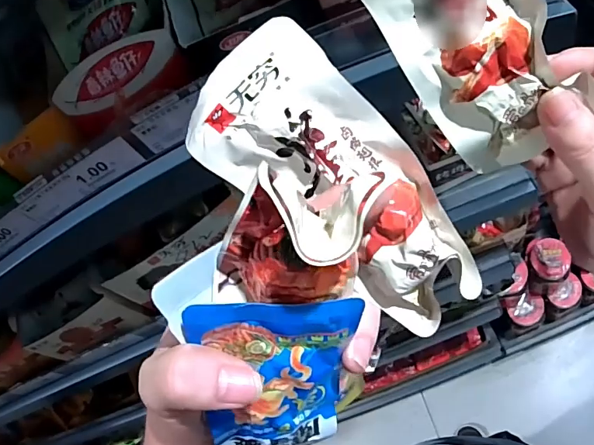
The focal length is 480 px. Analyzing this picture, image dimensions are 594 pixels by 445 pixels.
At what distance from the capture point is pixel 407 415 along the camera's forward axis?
50.99 inches

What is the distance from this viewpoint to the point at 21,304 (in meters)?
0.482

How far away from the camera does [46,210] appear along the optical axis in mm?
310

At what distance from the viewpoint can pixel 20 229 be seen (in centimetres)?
31.2

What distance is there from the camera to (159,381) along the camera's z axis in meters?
0.170

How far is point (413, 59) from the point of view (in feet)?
0.618

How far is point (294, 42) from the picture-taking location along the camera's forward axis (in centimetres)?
21.0

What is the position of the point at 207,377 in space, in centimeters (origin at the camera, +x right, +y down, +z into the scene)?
(-3.5, 5.6, 16.9)

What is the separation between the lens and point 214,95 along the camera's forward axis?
0.218 m

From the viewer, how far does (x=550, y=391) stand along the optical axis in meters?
1.118
